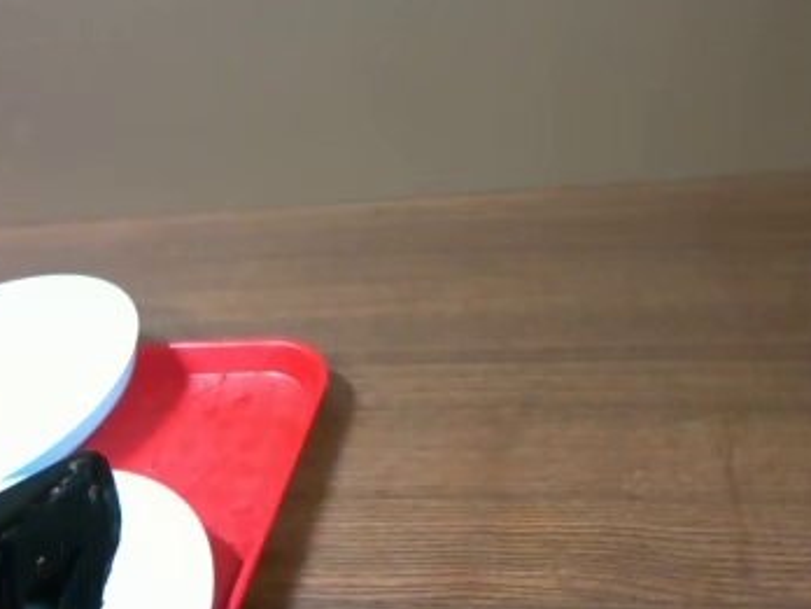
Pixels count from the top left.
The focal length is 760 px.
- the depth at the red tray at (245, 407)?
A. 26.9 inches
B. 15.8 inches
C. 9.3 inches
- B
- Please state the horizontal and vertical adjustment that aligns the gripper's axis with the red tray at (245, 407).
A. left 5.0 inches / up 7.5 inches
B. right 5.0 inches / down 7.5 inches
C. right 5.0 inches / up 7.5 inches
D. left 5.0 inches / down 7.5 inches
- D
